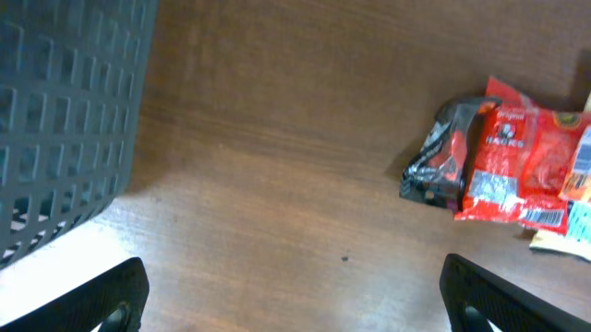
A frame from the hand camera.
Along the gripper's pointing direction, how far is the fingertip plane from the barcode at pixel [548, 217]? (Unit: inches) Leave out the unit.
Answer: 7.6
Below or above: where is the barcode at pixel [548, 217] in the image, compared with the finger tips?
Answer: above
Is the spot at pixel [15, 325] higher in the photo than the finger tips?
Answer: no
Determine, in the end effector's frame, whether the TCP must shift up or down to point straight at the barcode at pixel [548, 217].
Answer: down
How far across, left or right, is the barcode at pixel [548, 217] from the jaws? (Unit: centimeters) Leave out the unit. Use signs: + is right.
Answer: 27.2
